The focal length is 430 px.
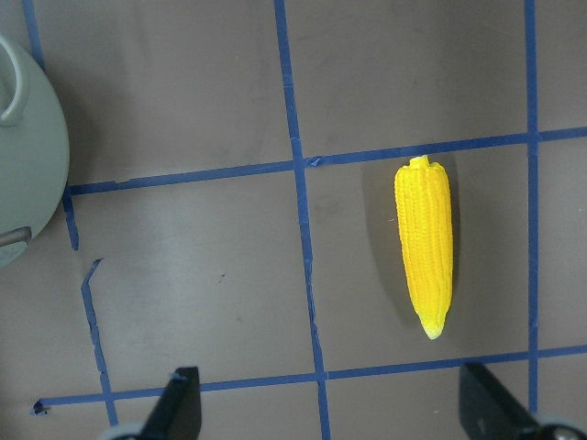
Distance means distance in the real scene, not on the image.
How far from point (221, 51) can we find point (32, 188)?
0.697 feet

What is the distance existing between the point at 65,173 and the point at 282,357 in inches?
11.57

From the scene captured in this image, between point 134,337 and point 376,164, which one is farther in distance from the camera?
point 134,337

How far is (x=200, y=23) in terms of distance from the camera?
16.01 inches

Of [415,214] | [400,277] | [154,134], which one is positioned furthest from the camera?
[400,277]

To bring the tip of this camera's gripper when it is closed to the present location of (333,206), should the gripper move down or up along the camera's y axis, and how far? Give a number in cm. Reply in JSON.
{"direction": "up", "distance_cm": 7.3}

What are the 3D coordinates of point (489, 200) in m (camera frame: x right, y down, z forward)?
(0.200, -0.022, 0.438)

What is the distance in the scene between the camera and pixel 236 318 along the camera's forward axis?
1.533 feet

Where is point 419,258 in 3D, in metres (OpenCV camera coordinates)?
(0.119, 0.036, 0.407)

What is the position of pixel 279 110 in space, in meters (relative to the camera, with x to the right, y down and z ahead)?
(-0.015, -0.110, 0.422)

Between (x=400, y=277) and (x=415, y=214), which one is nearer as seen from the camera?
(x=415, y=214)

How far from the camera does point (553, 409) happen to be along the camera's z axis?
48.5cm

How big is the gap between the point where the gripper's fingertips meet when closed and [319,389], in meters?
0.350

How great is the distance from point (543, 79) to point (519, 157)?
0.077m

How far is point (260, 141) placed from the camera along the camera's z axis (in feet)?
1.406

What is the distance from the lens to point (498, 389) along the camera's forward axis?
0.124m

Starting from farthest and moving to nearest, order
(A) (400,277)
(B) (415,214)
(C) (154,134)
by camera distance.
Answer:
(A) (400,277) → (C) (154,134) → (B) (415,214)

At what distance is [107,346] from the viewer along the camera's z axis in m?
0.476

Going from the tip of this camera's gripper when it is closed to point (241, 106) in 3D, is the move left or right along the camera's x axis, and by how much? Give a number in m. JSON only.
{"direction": "left", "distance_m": 0.065}

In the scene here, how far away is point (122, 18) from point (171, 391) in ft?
1.291

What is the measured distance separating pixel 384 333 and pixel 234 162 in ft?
0.807

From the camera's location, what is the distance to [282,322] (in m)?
0.467

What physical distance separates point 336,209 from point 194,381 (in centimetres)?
31.9

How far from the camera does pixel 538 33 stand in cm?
40.5

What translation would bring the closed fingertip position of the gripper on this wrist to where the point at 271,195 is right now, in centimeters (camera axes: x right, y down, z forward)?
(-3.7, -8.4, 27.9)

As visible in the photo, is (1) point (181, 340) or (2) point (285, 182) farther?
(1) point (181, 340)

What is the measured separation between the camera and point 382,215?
44.3cm
